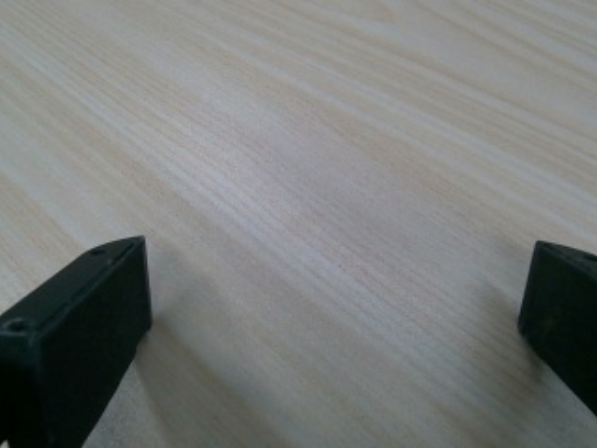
Prompt: Roughly how much farther back than the point at (x=299, y=378) is the point at (x=353, y=163) in cm?
Response: 2.8 centimeters.

Prompt: How far from the camera would you say the point at (x=92, y=139) is in cm?
Response: 12.4 centimeters.

Prompt: Checking: how far is the point at (x=439, y=359) from my camera right now in cm?
Response: 9.6 centimeters.

Prompt: Estimate depth: the point at (x=323, y=310). [cm]
Response: 10.1 centimeters.

Prompt: Does the point at (x=450, y=359) lie farther from the camera than the point at (x=15, y=92)?
Response: No.

